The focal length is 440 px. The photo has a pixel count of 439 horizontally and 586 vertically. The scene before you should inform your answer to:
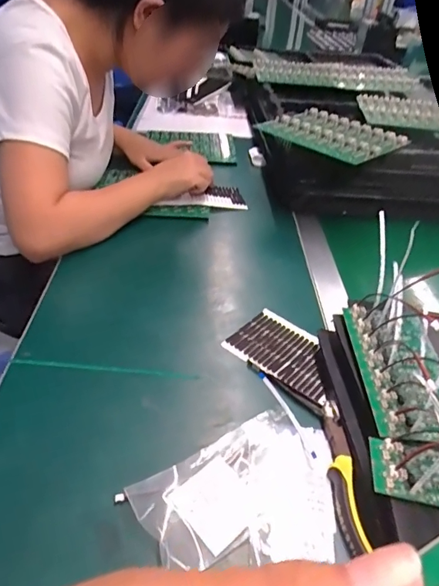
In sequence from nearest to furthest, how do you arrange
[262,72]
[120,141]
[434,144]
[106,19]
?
[106,19] < [434,144] < [120,141] < [262,72]

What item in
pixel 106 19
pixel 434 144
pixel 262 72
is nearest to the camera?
pixel 106 19

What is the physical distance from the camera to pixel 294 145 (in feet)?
2.199

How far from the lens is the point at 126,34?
2.073ft

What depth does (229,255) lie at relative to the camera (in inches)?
25.18

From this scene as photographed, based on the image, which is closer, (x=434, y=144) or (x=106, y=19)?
(x=106, y=19)

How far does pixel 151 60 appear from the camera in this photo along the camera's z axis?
711 mm

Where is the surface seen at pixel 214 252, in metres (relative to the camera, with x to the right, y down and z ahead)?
(-0.007, -0.059, 0.647)

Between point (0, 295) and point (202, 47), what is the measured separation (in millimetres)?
556

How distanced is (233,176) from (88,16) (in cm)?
32.8

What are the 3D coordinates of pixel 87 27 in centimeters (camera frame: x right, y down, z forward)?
(-19.3, -38.8, 64.5)

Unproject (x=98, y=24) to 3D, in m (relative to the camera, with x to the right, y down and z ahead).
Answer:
(-0.174, -0.384, 0.631)

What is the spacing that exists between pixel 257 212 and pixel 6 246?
16.94 inches

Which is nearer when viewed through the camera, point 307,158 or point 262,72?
point 307,158

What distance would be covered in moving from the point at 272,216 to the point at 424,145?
27.1 cm

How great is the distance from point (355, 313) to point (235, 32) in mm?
1372

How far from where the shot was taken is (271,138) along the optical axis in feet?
2.305

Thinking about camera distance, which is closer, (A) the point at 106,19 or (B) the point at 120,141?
(A) the point at 106,19

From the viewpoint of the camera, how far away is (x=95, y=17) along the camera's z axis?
61.5cm

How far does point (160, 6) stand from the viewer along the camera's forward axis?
2.056ft

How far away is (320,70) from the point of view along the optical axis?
104.5cm

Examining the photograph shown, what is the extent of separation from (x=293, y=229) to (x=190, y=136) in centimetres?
38.0

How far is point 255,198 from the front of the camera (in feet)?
2.541
